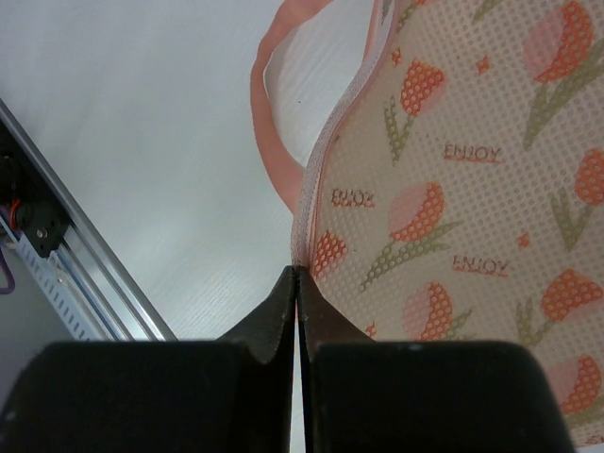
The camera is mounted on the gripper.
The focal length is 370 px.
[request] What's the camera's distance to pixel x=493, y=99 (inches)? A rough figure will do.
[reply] 6 inches
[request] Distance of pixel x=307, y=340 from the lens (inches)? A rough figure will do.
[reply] 3 inches
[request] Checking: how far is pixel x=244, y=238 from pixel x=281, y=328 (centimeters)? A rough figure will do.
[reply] 20 centimeters
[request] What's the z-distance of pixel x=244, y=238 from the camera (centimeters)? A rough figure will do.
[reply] 28 centimeters
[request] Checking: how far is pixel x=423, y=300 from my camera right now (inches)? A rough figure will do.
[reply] 7 inches
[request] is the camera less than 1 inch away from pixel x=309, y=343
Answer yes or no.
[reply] no
